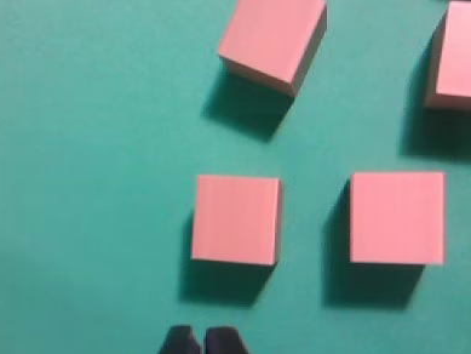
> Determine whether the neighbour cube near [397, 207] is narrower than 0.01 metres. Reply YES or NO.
NO.
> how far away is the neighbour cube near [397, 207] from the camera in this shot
0.194 metres.
